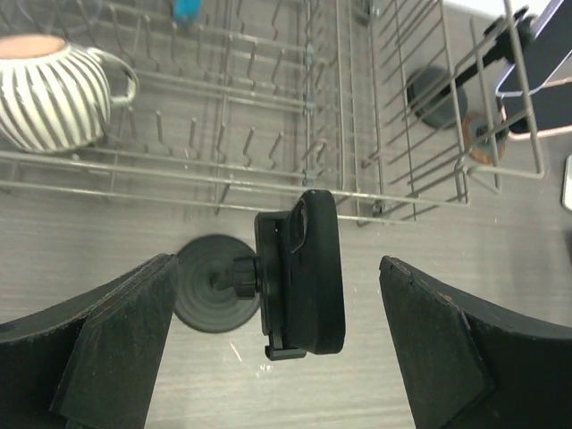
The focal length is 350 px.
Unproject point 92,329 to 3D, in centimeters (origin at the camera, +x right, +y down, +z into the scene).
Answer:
(-4.4, 2.5, 7.9)

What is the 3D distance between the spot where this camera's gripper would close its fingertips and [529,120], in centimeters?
24.2

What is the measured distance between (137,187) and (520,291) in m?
0.57

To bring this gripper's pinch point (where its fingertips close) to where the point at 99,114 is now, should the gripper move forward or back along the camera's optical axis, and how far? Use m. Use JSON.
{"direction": "forward", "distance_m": 0.158}

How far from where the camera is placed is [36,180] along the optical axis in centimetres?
37.6

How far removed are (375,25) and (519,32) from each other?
253mm

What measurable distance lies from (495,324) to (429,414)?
0.138 ft

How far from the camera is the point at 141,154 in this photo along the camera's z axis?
0.42m

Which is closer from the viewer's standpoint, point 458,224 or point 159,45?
point 159,45

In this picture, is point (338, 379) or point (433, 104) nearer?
point (338, 379)

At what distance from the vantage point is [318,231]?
6.09 inches

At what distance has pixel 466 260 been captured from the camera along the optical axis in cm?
52.1

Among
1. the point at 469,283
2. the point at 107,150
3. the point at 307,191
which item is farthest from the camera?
the point at 469,283

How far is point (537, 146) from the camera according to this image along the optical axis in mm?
262

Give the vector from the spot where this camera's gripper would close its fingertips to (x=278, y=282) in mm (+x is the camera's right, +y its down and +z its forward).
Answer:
(-2, 22, 61)

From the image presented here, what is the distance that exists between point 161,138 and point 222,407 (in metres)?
0.32

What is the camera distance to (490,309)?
0.09 metres

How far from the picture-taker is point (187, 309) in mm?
383

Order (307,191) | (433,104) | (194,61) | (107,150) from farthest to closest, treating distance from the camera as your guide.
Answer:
(433,104) → (194,61) → (107,150) → (307,191)

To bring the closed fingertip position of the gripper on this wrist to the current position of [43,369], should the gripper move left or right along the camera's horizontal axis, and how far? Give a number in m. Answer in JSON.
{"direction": "left", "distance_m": 0.041}

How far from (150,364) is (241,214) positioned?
326 millimetres

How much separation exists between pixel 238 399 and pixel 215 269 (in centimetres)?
14.6

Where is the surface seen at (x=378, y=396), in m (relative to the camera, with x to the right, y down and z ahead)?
(0.114, 0.224, 0.434)

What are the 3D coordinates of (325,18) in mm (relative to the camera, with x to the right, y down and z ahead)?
(61, -308, 542)

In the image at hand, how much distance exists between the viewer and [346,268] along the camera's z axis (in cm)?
46.1

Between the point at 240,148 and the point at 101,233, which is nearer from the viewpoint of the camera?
the point at 101,233

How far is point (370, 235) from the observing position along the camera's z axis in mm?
482
